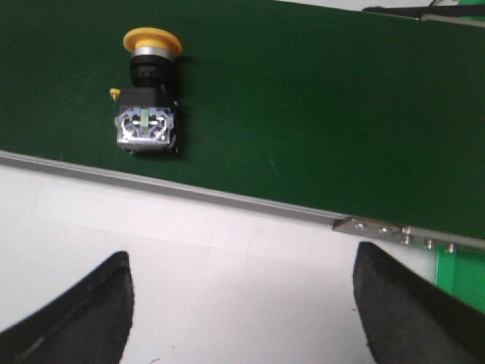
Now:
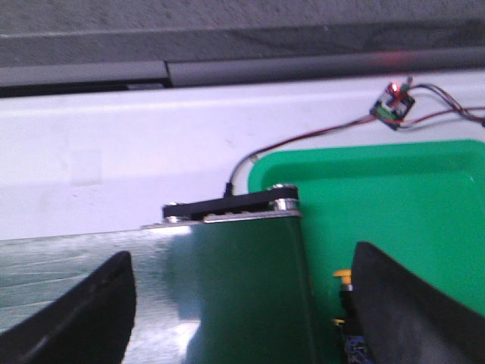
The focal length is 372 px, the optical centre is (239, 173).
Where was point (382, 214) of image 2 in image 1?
out of view
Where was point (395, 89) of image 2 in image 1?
out of view
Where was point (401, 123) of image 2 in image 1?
out of view
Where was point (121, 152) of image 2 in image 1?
out of view
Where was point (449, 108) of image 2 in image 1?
out of view
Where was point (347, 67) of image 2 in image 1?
out of view
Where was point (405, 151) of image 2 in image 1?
out of view
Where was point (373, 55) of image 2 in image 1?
out of view
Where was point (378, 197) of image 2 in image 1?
out of view
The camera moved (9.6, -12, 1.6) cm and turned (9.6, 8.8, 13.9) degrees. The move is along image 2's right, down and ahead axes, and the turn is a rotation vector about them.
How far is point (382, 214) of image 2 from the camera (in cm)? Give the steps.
In image 1: out of view, so can't triangulate
Estimated depth ≈ 36.9 cm
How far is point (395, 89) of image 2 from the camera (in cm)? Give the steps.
In image 1: out of view, so can't triangulate
Estimated depth ≈ 41.7 cm
